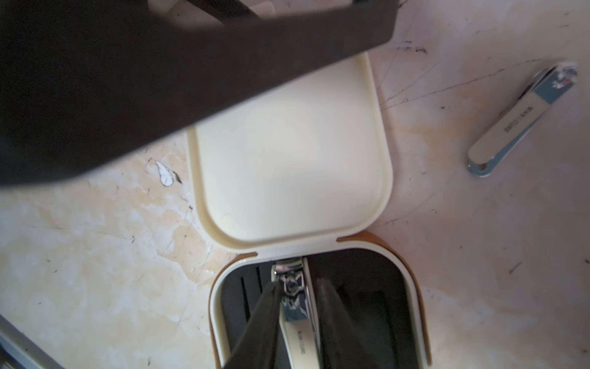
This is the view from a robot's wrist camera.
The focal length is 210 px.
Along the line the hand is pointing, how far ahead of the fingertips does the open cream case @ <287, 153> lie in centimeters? 5 centimeters
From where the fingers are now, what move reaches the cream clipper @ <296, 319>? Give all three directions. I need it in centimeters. 0 centimeters to the right, 1 centimeter down and 0 centimeters back
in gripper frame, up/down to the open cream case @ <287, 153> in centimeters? 5 centimeters up
